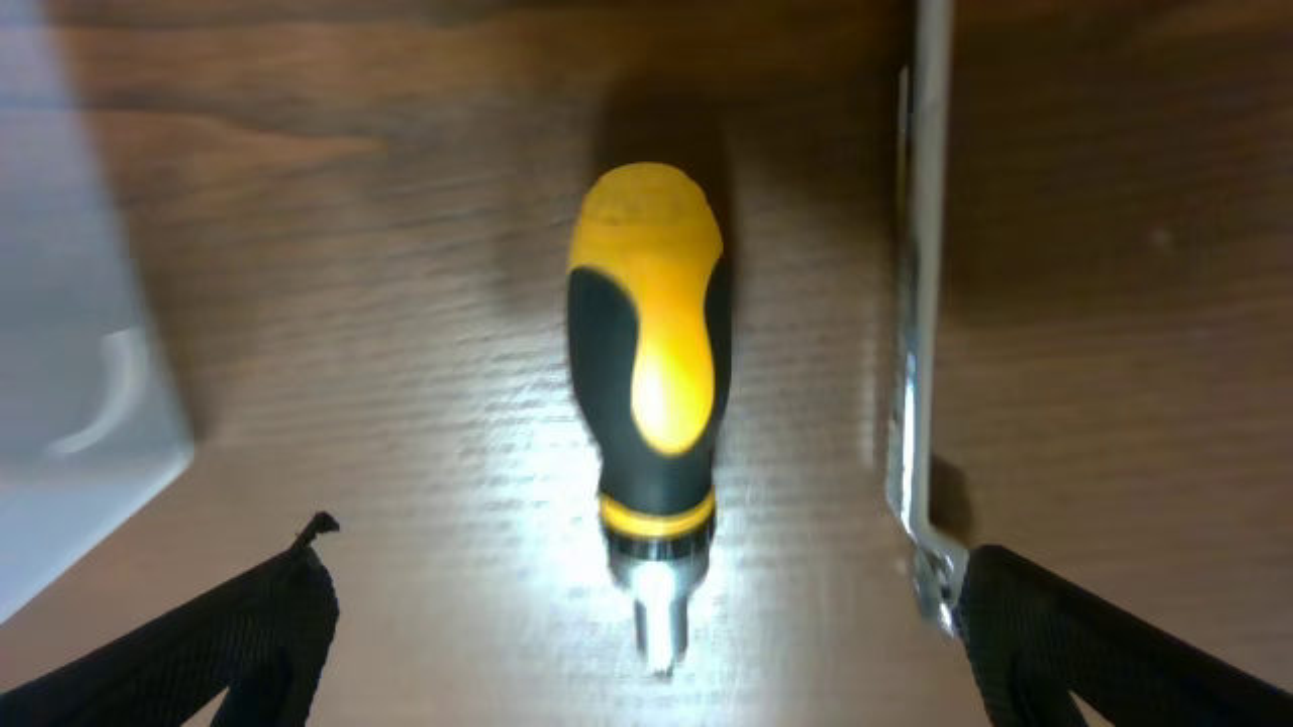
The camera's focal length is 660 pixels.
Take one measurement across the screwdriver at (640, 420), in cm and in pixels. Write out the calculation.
Real size: about 2.3 cm
Opposite edges: (586, 420), (718, 420)
Size in pixels = 718 - 586 = 132 px
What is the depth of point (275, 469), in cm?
15.5
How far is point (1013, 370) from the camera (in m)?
0.133
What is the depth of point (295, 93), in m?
0.126
